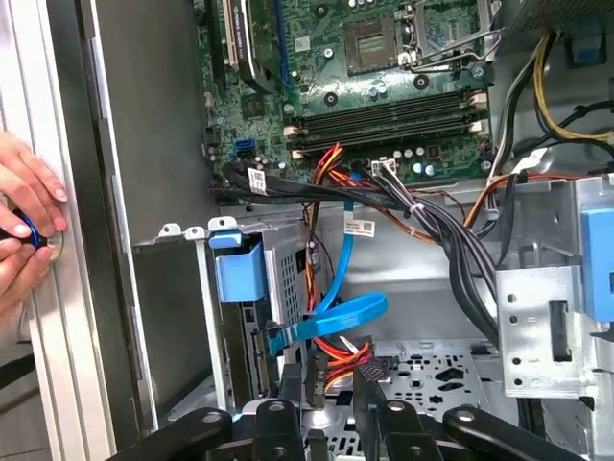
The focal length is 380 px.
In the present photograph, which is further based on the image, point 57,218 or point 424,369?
point 57,218

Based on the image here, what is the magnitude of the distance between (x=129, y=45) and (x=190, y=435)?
0.244 meters

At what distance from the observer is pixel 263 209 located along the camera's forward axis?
14.32 inches

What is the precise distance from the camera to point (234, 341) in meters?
0.222

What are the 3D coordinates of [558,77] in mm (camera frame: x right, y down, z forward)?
(195, -121, 289)

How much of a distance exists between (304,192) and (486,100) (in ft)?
0.514

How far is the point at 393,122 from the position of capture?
0.313 meters

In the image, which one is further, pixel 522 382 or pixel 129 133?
pixel 129 133

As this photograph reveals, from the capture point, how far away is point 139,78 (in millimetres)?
256

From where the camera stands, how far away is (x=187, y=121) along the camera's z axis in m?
0.326

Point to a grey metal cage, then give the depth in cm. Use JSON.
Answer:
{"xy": [288, 257], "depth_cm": 25.3}

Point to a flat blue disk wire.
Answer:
(331,322)

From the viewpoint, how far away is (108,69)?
0.216m

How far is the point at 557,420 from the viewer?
197mm

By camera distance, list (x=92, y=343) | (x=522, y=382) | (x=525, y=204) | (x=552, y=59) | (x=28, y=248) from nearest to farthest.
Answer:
(x=522, y=382) → (x=525, y=204) → (x=552, y=59) → (x=28, y=248) → (x=92, y=343)

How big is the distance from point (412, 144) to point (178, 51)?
213 millimetres

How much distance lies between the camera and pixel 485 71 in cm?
29.3

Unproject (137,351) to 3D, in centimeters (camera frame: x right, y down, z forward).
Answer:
(-9.8, 6.9, 22.3)

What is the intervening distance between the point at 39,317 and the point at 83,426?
146mm
